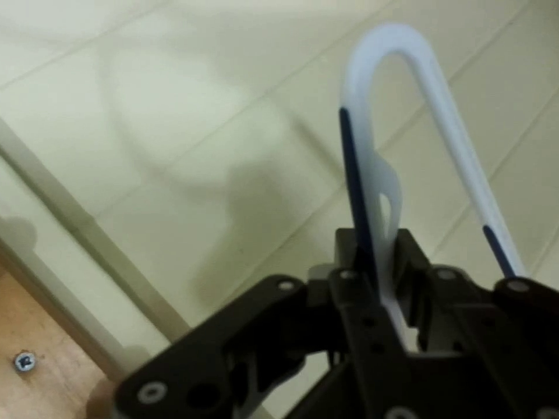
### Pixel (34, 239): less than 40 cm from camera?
Yep.

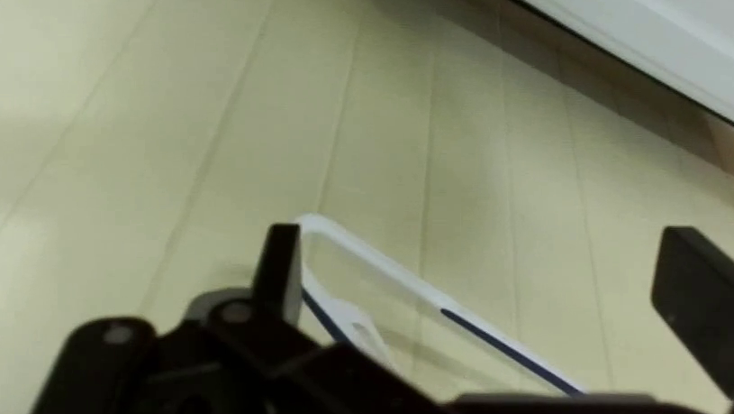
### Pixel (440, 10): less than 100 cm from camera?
Yep.

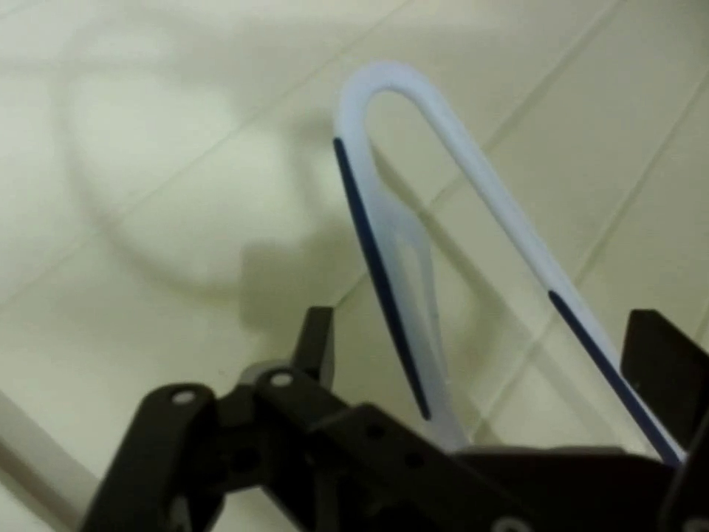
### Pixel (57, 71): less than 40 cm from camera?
Yep.

